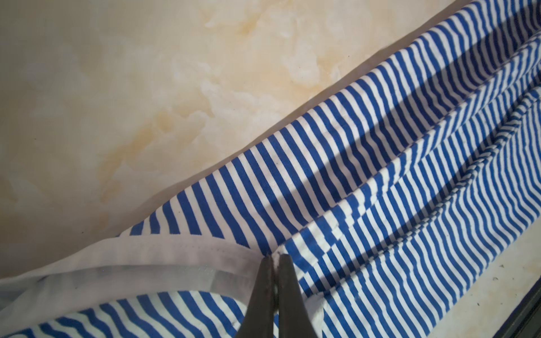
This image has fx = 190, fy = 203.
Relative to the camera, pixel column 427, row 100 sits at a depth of 14.4 centimeters.
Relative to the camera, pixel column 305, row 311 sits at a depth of 6.2 centimeters.
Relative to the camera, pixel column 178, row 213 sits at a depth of 11.3 centimeters.
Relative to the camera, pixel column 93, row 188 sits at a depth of 11.1 centimeters.
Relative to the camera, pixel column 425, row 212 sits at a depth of 15.0 centimeters.
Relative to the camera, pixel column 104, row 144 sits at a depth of 11.1 centimeters.
